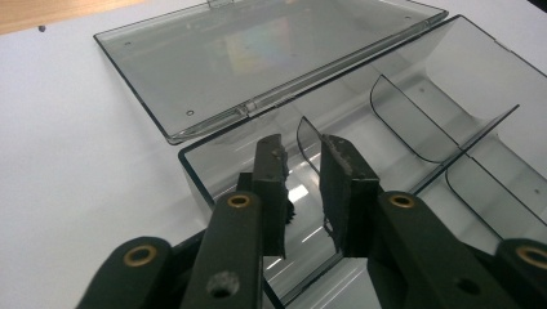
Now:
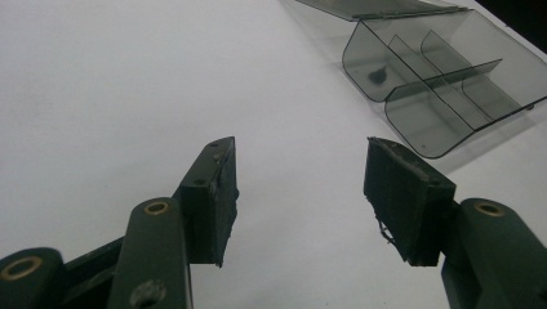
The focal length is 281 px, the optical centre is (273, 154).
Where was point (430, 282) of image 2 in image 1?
out of view
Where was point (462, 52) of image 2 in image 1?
[446, 85]
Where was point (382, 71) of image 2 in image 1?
hidden
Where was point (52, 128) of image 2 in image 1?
out of view
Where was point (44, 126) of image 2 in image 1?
out of view
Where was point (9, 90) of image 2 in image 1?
out of view
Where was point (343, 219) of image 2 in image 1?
out of view
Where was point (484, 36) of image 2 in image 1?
[482, 63]
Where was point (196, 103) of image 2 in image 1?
out of view
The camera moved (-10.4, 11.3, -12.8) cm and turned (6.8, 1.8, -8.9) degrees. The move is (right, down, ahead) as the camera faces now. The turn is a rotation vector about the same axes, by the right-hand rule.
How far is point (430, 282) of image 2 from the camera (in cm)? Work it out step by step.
In image 1: out of view, so can't triangulate
Estimated depth ~ 15.9 cm
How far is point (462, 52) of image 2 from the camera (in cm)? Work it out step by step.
In image 1: (446, 85)
Lens distortion: small
Without the rotation = (446, 85) rotated by (-6.8, -1.8, 8.9) degrees = (437, 146)
Parallax in y = 146 - 52 = 94 px
Pixels from centre = 146 - 154 = -8 px
Depth = (focal length * move down - pixels from centre * move ahead) / parallax = (281 * 11.3 - (-8) * (-12.8)) / 94 = (3175.3 - 102.4) / 94 = 3072.9 / 94 = 32.7 cm
